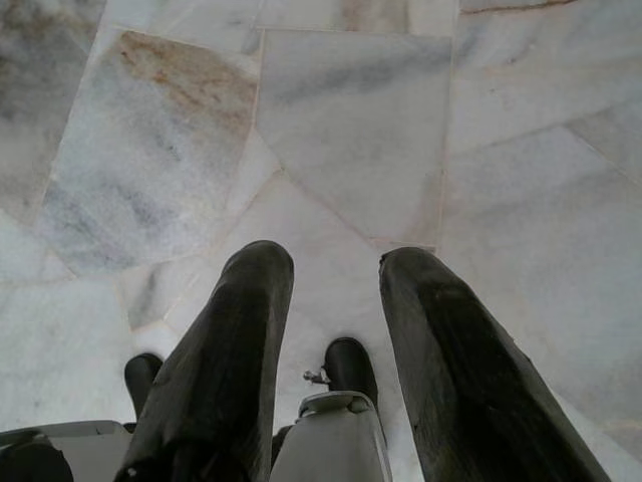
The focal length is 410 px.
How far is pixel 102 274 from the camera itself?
0.667 metres

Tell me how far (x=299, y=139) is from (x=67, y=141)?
1.272 ft

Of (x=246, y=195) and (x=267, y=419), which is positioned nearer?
(x=267, y=419)

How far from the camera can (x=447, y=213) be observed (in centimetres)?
63.1

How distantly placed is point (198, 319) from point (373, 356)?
1.947 feet

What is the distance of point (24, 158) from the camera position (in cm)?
67.8

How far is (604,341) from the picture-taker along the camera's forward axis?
2.010 ft

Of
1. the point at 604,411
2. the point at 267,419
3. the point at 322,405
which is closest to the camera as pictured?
the point at 267,419

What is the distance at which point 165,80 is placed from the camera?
2.184 ft

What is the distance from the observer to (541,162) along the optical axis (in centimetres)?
62.8

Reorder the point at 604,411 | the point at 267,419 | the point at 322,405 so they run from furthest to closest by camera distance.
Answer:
the point at 604,411
the point at 322,405
the point at 267,419

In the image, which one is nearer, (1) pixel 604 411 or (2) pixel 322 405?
(2) pixel 322 405

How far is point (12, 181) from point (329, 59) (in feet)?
1.851

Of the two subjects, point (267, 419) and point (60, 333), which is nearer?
point (267, 419)

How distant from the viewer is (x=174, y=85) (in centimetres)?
66.3

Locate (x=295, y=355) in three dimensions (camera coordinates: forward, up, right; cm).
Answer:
(64.3, -18.8, -4.1)

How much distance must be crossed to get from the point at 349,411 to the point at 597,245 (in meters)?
0.517

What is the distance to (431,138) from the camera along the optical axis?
25.15 inches

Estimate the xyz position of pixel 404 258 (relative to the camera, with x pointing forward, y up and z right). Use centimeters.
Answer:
(9.1, -0.5, 1.9)

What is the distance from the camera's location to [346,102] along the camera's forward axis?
2.122ft

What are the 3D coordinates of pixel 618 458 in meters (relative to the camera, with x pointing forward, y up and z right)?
(0.609, -0.331, 0.444)

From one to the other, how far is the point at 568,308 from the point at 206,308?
682 millimetres

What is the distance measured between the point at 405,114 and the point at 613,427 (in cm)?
56.8
